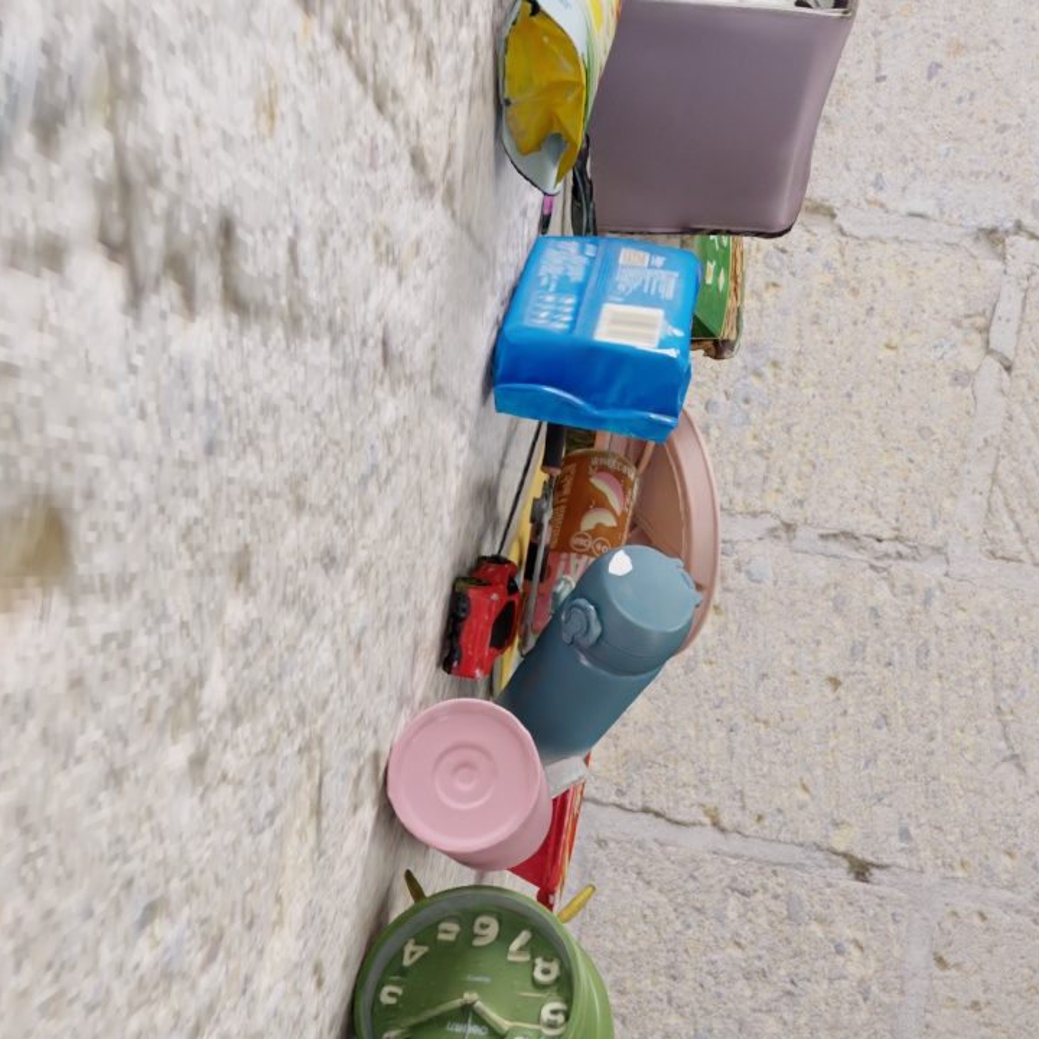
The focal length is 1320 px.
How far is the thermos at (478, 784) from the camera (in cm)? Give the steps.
Opposite edges: (473, 698), (473, 869)
Real size across the line of sight ≈ 8.4 cm
Apparent size = 869 - 698 = 171 px
Depth = focal length · real size / apparent size = 1320 · 8.4 / 171 = 64.8 cm
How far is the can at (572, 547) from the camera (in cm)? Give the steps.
Opposite edges: (597, 431), (539, 631)
Real size across the line of sight ≈ 14.0 cm
Apparent size = √((597 - 539)² + (631 - 431)²) = 208 px
Depth = focal length · real size / apparent size = 1320 · 14.0 / 208 = 88.8 cm
